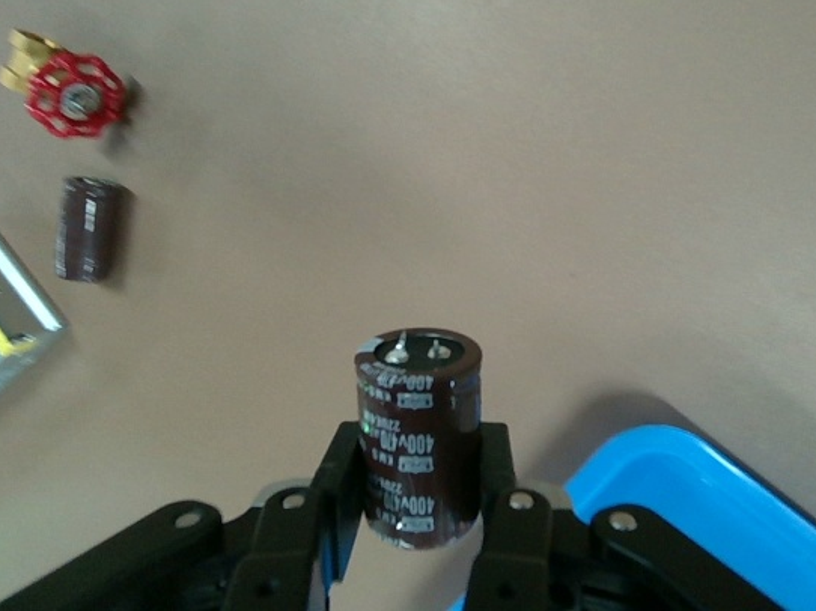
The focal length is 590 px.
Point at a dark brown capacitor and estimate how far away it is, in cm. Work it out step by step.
Position in the image: (419, 438)
Opposite edges: (417, 328), (417, 548)
Apparent size = 548 - 328 = 220 px
Actual size: about 5.1 cm
Depth = focal length * actual size / apparent size = 590 * 5.1 / 220 = 13.7 cm
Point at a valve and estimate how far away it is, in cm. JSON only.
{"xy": [73, 95], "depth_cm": 32.7}
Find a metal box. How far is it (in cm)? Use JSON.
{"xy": [2, 333], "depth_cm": 35.6}
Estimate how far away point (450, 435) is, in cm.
13.0
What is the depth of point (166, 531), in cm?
10.5
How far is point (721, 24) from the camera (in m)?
0.29
